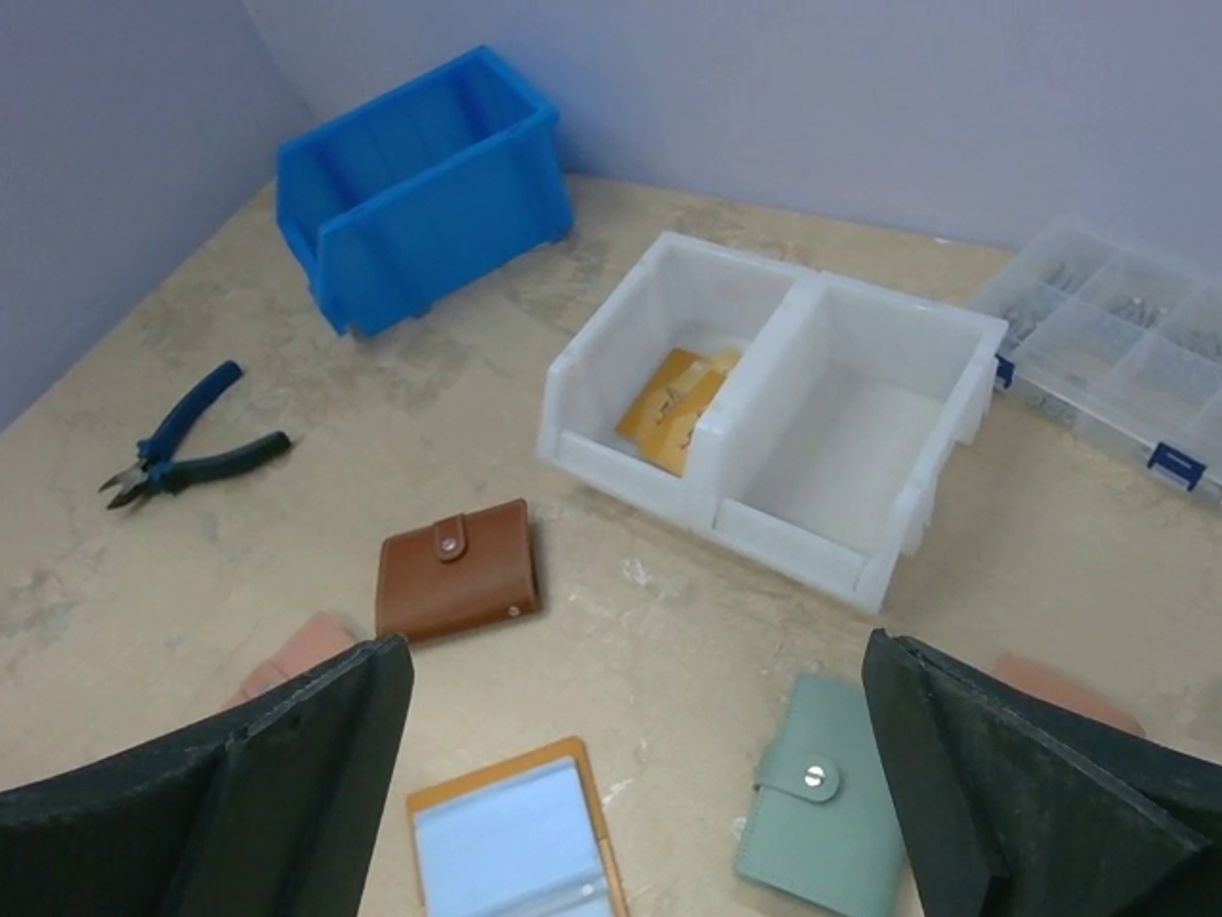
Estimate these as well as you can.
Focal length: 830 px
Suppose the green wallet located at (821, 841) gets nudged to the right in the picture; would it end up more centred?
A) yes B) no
B
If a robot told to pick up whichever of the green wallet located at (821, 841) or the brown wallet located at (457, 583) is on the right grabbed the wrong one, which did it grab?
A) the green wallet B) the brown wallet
B
